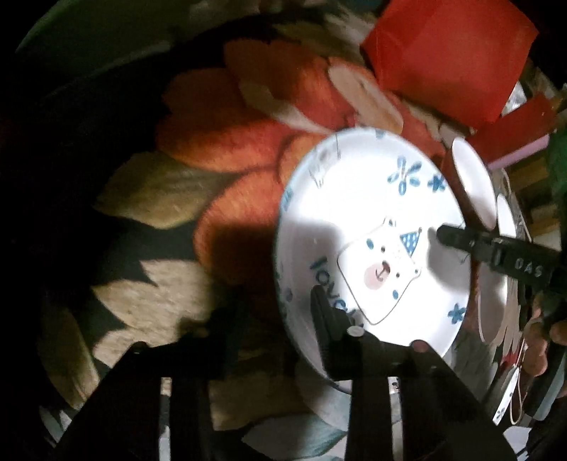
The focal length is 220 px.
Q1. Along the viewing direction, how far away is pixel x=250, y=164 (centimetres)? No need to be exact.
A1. 14

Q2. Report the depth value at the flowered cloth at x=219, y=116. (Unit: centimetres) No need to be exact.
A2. 14

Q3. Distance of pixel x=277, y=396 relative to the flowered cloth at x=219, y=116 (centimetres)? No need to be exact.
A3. 21

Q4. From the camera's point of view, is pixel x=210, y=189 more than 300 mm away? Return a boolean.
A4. false

